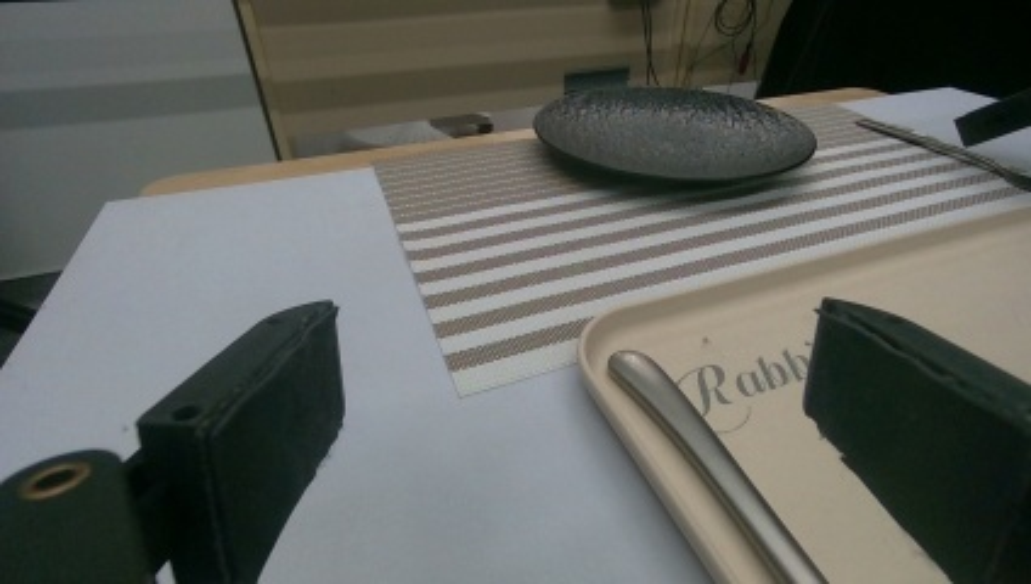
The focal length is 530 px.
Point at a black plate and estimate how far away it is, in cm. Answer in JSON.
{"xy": [674, 130], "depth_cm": 43.0}
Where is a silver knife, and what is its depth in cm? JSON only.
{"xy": [706, 448], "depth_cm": 17.7}
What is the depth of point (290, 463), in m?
0.076
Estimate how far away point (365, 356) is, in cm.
22.7
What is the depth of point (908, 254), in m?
0.285
